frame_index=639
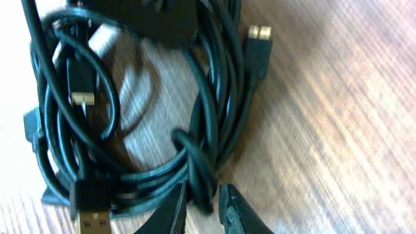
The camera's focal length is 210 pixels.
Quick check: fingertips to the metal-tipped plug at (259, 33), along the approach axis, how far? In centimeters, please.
5.0
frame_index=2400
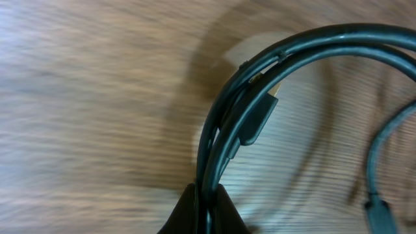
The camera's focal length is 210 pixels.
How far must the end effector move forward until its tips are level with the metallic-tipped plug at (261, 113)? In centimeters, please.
0.9
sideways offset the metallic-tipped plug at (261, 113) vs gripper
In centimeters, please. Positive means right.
+2.3
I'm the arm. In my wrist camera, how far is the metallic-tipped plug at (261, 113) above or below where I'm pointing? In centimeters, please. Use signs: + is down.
-3.5
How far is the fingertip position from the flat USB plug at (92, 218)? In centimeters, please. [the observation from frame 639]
6.1
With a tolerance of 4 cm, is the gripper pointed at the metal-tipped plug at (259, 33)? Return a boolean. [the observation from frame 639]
False
